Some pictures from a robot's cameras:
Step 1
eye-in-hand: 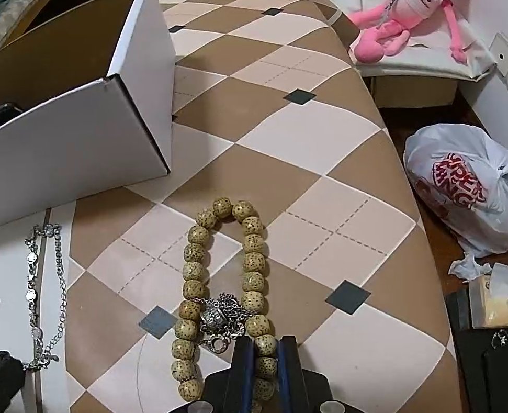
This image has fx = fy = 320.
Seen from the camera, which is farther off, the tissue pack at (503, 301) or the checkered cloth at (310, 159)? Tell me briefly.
It's the tissue pack.
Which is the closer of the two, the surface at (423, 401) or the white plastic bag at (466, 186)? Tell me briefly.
The surface at (423, 401).
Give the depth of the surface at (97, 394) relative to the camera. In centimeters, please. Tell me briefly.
Looks like 12 cm.
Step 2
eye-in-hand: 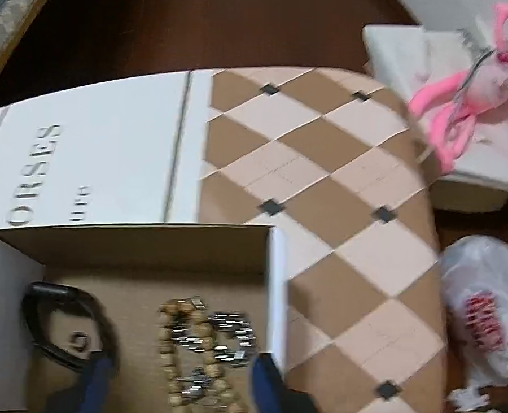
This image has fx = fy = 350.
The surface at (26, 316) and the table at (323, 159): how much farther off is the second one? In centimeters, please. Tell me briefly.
The table at (323, 159) is 8 cm farther back.
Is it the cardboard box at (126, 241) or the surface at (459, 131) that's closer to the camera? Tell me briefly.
Closer: the cardboard box at (126, 241)
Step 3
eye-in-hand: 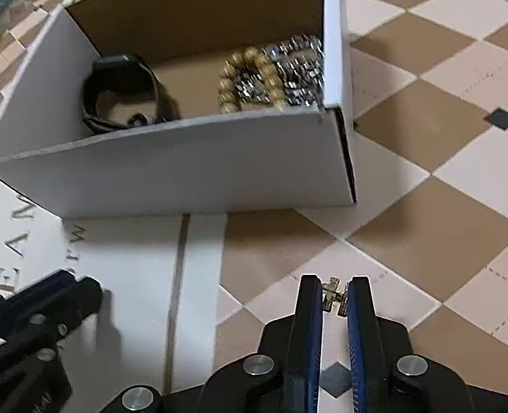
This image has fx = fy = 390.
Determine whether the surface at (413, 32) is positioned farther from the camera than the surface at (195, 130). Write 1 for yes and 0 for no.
1
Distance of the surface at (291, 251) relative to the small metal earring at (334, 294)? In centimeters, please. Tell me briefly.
My estimate is 3 cm.
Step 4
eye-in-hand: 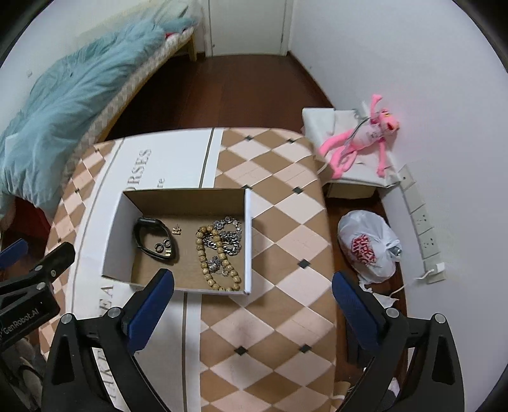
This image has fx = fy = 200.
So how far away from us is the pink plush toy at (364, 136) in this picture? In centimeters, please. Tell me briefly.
The depth is 64 cm.
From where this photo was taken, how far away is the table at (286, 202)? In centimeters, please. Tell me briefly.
Its depth is about 30 cm.
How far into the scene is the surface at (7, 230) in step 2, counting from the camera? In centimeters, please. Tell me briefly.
About 17 cm.
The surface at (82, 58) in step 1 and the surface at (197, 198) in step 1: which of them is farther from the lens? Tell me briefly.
Looks like the surface at (82, 58) in step 1.
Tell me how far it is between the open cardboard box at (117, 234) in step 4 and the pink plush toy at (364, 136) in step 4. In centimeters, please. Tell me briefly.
~83 cm
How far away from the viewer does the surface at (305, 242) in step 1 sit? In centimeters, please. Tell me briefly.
Maybe 14 cm.
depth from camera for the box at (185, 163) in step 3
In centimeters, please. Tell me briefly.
15 cm from the camera.
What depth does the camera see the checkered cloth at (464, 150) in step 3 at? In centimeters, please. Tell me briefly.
It's about 16 cm away.
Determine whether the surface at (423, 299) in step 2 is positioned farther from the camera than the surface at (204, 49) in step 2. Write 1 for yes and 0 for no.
0
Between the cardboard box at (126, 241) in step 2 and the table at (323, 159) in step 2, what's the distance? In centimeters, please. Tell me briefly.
My estimate is 16 cm.
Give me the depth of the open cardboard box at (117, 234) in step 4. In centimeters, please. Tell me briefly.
Approximately 21 cm.
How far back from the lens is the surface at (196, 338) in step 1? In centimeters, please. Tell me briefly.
Its depth is about 13 cm.
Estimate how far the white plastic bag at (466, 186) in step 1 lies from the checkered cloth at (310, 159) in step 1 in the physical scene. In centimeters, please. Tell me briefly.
It's about 42 cm.
